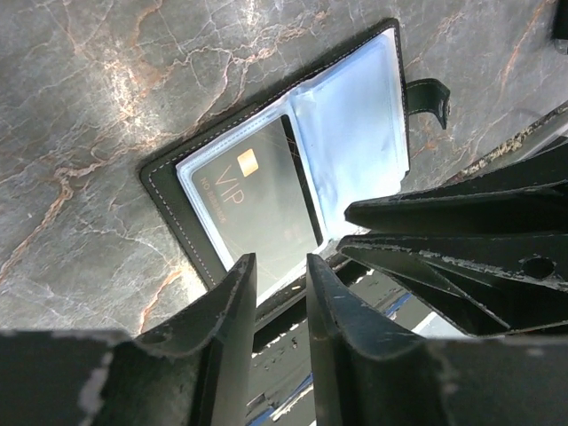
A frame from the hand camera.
### Find the distance between the spot at pixel (388, 49) and the camera. Report lengths in millimetres.
approx. 202 mm

### Give me the depth of the spot at pixel (265, 123). Report lengths in millimetres.
approx. 169 mm

### Estimate the camera's range to the spot at pixel (366, 236). Report lengths in millimetres.
approx. 173 mm

### distance the spot at pixel (252, 385) and the spot at pixel (388, 49)
Report lengths in millimetres.
approx. 216 mm

### Seen from the camera, which is farther off, the spot at pixel (252, 385) or the spot at pixel (561, 322)?
the spot at pixel (252, 385)

### Along the viewing direction, how far away is the spot at pixel (169, 98) (millimetres)?
approx. 148 mm

### is the camera less than 270 mm away from the spot at pixel (313, 77)
yes

